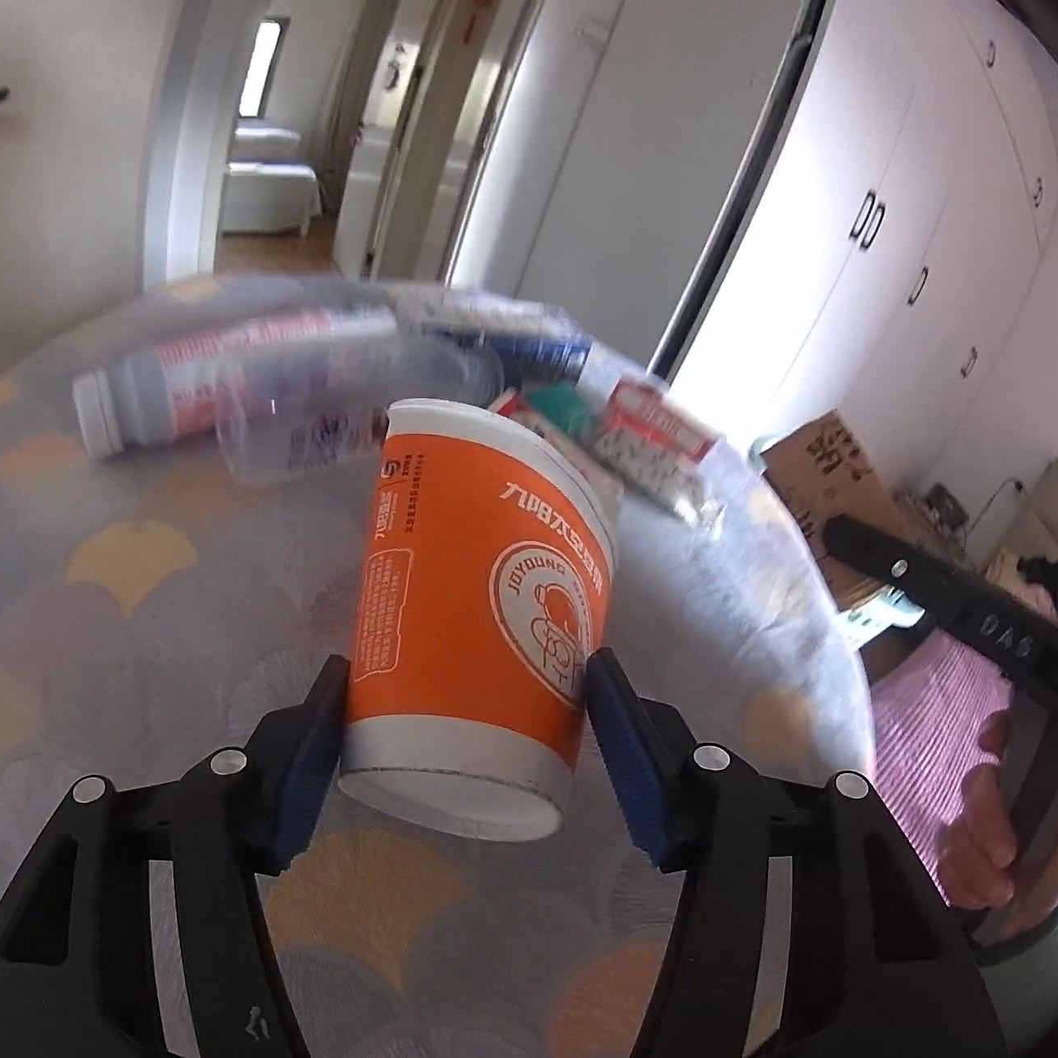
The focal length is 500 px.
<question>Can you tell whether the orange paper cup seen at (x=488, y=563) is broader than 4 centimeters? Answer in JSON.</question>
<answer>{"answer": true}</answer>
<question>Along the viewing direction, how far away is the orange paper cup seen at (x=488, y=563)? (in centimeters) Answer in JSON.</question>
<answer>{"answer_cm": 10.4}</answer>
